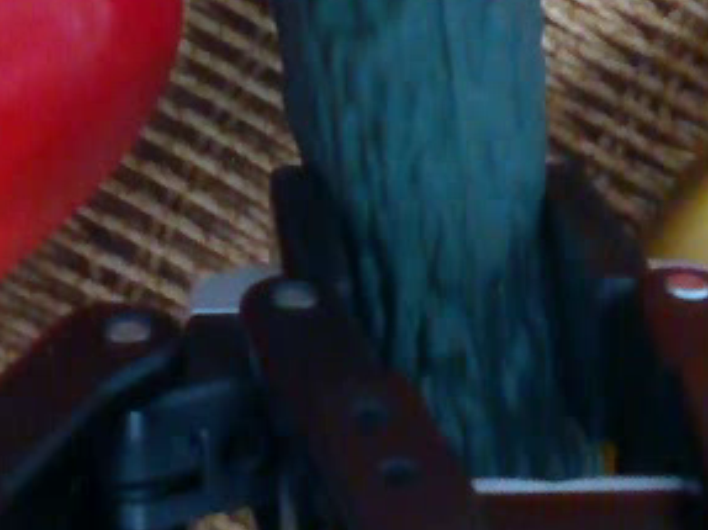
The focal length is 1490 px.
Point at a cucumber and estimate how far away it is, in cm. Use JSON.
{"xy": [413, 82], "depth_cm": 17.4}
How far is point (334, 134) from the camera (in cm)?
17.9
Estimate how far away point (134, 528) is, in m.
0.141
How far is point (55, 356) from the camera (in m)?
0.140
